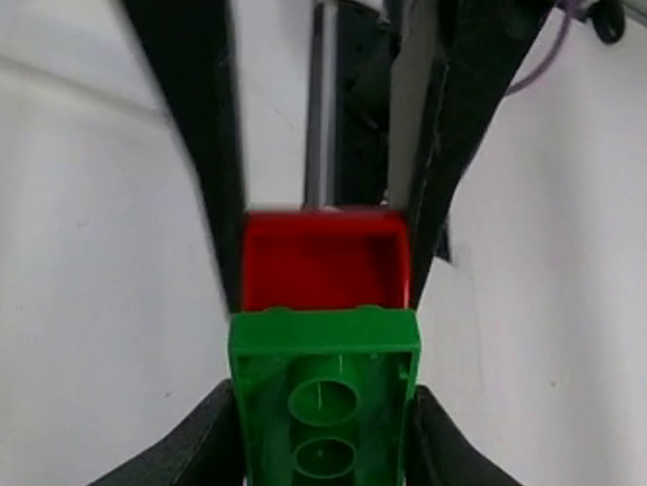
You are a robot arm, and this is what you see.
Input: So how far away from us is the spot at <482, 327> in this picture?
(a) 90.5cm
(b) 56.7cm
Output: b
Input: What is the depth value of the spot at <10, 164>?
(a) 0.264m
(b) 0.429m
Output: b
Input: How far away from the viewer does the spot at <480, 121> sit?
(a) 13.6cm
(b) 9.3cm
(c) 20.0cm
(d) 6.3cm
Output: a
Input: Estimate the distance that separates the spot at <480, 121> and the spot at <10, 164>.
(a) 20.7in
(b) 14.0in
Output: b
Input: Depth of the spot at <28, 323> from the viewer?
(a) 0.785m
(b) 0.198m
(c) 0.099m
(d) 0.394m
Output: d
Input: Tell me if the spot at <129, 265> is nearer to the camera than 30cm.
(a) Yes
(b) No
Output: b
